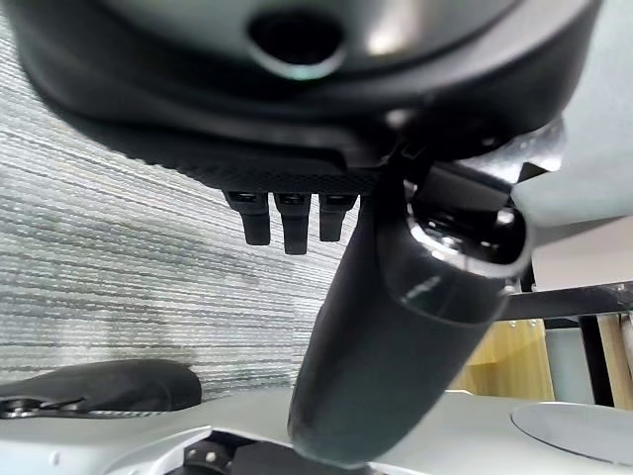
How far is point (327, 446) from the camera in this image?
3.06 inches

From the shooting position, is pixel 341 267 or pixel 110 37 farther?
pixel 341 267

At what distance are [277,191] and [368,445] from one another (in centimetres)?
6.7

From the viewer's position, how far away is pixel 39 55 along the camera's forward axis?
0.041 meters

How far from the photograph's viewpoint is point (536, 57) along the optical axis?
0.042 meters

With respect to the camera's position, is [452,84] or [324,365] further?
[324,365]

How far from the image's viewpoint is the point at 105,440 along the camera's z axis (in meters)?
0.109

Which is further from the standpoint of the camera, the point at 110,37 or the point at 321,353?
the point at 321,353

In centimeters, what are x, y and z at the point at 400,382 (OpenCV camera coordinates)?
(1.4, 2.7, 6.0)

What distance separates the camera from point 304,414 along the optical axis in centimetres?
7.6

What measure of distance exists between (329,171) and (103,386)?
18.4 cm

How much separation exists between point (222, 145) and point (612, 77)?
0.588 metres

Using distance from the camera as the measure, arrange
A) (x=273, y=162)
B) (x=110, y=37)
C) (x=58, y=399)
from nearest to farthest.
(x=110, y=37), (x=273, y=162), (x=58, y=399)

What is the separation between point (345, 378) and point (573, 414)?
133 mm

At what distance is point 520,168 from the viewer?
0.179 ft

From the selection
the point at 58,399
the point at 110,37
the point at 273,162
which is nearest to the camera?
the point at 110,37

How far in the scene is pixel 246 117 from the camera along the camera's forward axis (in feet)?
0.158

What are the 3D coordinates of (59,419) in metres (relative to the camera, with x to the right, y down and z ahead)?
(-0.129, 0.081, 0.141)

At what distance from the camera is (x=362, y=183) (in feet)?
0.227

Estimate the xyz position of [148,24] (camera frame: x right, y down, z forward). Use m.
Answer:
(-0.023, -0.029, 0.038)

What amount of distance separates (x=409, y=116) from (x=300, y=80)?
1.8cm

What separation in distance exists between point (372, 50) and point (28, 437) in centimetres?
16.3

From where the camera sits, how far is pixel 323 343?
67mm
